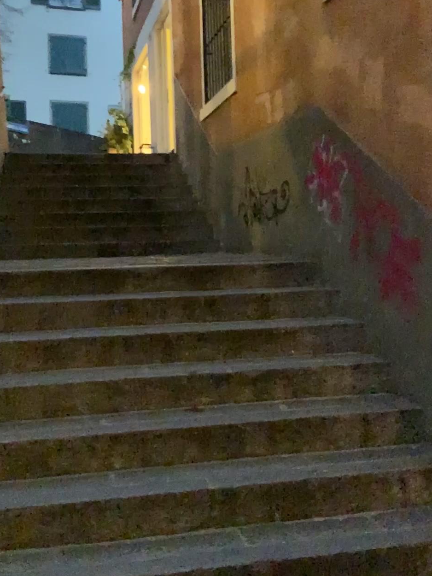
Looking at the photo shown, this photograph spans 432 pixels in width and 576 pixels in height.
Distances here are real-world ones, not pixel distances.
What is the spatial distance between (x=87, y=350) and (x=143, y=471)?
2.67ft

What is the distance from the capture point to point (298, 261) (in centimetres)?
466

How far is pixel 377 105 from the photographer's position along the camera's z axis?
367 cm

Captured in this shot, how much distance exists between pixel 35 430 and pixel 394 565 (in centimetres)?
150

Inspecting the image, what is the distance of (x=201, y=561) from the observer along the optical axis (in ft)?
8.64

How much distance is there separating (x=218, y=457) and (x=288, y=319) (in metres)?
1.13

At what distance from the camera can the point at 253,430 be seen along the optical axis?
3.30 meters

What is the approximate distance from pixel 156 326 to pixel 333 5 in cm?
214

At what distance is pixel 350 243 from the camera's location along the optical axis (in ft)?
13.3

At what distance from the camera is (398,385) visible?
11.7 feet

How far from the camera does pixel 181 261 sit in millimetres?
4588

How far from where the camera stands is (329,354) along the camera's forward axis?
12.5 feet

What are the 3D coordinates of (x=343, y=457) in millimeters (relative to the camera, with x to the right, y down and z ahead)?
(524, 695, 3102)

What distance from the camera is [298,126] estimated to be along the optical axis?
4.80 metres

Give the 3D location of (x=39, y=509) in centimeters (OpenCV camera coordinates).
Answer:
(-65, 81, 279)

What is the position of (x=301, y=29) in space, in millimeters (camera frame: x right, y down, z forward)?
(572, -1716, 4750)
